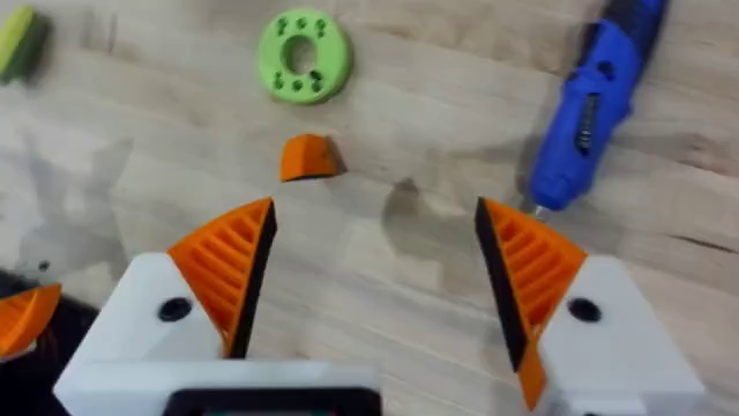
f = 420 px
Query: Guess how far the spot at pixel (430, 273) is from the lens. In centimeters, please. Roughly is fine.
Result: Somewhere near 41 cm.
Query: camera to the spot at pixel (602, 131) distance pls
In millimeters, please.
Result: Its depth is about 331 mm.
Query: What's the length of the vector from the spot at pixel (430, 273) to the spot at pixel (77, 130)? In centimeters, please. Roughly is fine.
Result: It's about 42 cm.
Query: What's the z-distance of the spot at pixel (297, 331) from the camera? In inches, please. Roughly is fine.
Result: 17 in.
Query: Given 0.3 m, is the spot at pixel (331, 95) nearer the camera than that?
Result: No
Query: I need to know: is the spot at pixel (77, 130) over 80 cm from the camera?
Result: No
